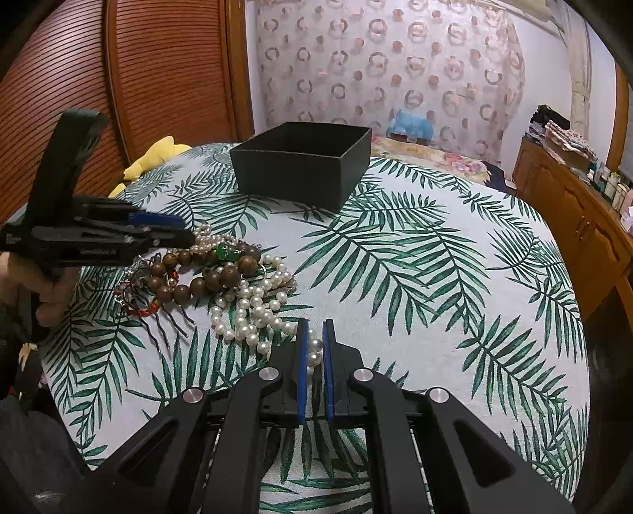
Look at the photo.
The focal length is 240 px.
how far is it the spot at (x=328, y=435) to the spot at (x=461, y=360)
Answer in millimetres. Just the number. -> 91
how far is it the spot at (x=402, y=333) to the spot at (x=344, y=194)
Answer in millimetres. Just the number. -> 147
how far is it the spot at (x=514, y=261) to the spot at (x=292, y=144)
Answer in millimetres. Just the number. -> 318
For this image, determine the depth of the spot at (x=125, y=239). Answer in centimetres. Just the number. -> 12.4
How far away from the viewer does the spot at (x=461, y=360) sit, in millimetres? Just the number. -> 124
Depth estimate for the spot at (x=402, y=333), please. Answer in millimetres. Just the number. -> 142
